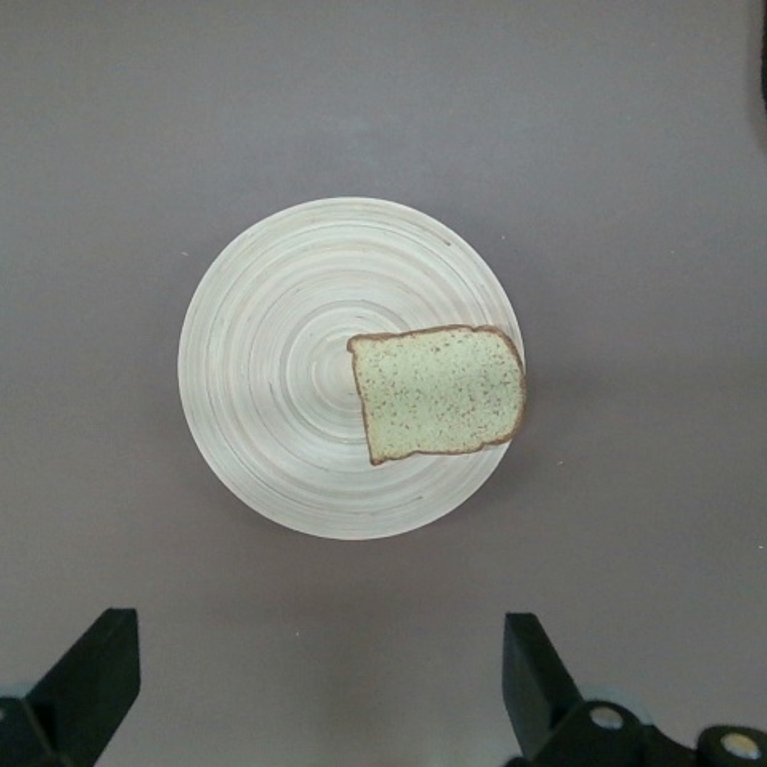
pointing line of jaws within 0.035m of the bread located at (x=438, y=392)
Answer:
no
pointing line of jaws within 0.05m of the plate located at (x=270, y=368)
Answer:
no
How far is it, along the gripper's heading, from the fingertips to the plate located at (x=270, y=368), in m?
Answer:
0.398
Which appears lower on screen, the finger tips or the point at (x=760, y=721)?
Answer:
the point at (x=760, y=721)
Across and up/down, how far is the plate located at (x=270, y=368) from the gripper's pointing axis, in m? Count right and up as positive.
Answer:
(-0.073, 0.048)
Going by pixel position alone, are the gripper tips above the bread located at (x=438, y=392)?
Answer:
no
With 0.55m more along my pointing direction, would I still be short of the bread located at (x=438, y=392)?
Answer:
no
